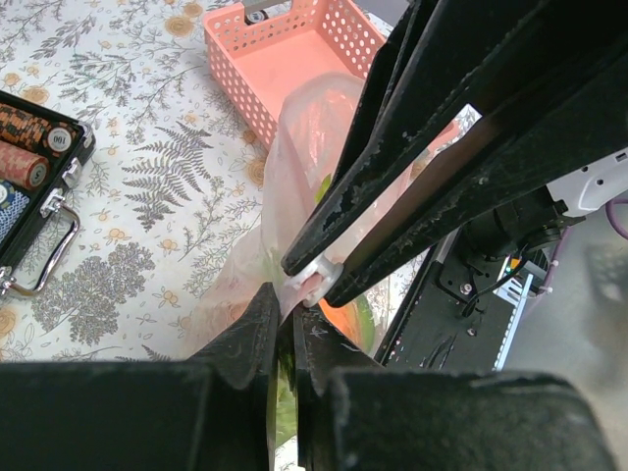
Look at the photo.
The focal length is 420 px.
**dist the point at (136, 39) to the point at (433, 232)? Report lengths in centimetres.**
I get 61.4cm.

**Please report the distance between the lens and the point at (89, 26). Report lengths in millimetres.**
Its depth is about 566mm.

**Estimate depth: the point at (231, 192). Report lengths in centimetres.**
Looks like 52.2cm.

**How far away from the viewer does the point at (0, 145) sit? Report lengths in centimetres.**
That's 42.6cm.

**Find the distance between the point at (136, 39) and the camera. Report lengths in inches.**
It's roughly 22.6in from the lens.

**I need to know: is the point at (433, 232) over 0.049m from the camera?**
yes

